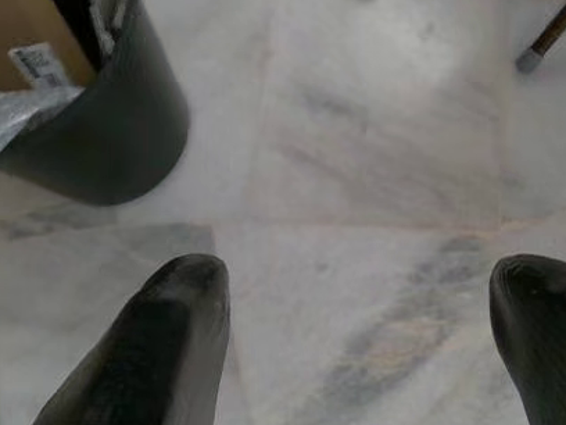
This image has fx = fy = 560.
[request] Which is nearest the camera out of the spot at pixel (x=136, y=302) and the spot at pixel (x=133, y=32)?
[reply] The spot at pixel (x=136, y=302)
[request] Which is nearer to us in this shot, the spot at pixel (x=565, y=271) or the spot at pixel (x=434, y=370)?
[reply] The spot at pixel (x=565, y=271)
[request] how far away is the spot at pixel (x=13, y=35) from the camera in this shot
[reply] Roughly 0.59 m
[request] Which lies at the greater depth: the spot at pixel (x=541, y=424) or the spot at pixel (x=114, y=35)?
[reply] The spot at pixel (x=114, y=35)
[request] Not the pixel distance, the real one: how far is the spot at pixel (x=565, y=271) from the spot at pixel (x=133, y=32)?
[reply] Roughly 0.51 m
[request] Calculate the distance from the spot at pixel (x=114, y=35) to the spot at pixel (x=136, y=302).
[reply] Roughly 0.50 m
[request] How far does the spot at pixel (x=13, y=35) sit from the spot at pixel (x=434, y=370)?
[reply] Roughly 0.60 m
